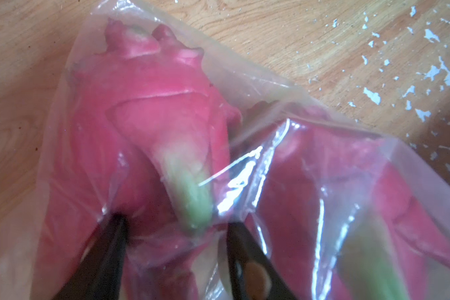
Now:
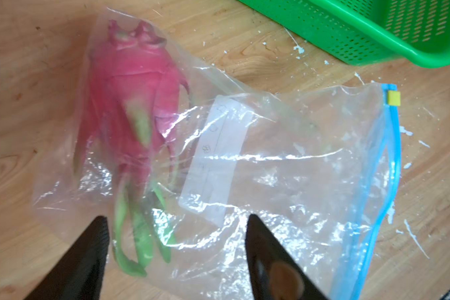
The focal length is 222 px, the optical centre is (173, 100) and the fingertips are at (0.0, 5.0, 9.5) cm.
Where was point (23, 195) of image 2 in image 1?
out of view
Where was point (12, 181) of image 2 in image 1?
out of view
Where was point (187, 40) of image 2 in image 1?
out of view
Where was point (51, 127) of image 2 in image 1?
[9, 110]
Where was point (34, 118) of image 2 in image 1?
out of view
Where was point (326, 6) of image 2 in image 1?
out of view
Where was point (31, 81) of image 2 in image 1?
out of view
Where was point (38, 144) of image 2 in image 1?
out of view
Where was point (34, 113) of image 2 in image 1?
out of view
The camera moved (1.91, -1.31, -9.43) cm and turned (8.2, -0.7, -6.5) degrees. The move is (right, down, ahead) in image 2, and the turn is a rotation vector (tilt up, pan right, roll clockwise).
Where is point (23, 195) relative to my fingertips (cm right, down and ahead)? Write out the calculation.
Match in image 1: out of view, so can't triangulate
Estimated depth ≈ 24.5 cm
Right of the camera ≈ -16.6 cm
Down from the camera ≈ 9.8 cm
Offset = (right, down, depth) - fingertips = (-16.6, 9.8, 24.5) - (0.0, 5.0, 9.5) = (-16.6, 4.8, 15.0) cm
Between the fingers? no
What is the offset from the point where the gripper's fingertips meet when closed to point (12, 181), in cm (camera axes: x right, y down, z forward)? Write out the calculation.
Match in image 1: out of view, so can't triangulate
Estimated depth ≈ 24.7 cm
Right of the camera ≈ -18.0 cm
Down from the camera ≈ 8.4 cm
Offset = (right, down, depth) - fingertips = (-18.0, 8.4, 24.7) - (0.0, 5.0, 9.5) = (-18.0, 3.4, 15.2) cm
Between the fingers? no
